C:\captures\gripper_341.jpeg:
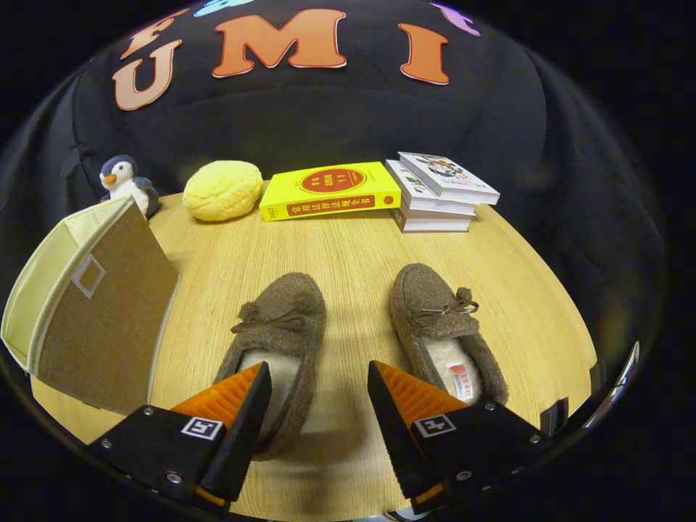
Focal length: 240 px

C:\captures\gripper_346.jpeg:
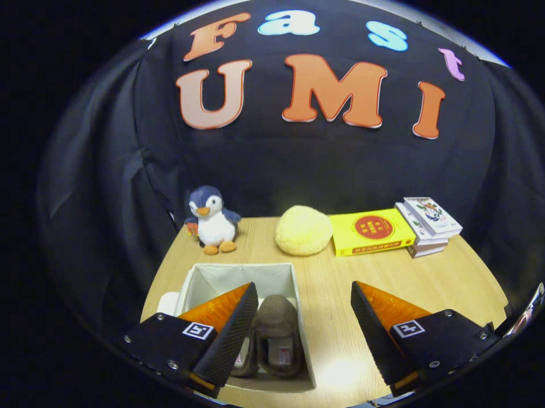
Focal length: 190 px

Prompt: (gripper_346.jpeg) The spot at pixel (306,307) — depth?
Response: Depth: 37.5 cm.

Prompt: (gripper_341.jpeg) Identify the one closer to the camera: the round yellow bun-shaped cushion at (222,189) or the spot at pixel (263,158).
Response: That's the round yellow bun-shaped cushion at (222,189).

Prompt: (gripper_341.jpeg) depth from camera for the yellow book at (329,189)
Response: 44.3 cm.

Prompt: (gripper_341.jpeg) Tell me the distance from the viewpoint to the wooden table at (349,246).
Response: Somewhere near 40.3 cm.

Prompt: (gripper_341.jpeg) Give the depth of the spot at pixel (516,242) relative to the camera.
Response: Looks like 45.8 cm.

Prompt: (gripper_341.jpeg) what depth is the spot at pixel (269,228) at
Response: Depth: 43.1 cm.

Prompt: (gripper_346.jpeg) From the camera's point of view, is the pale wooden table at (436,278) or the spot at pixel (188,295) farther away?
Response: My answer is the pale wooden table at (436,278).

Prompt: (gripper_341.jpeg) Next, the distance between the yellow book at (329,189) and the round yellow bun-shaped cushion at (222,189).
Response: approx 20.4 cm

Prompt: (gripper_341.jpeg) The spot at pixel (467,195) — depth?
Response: I'd estimate 43.5 cm.

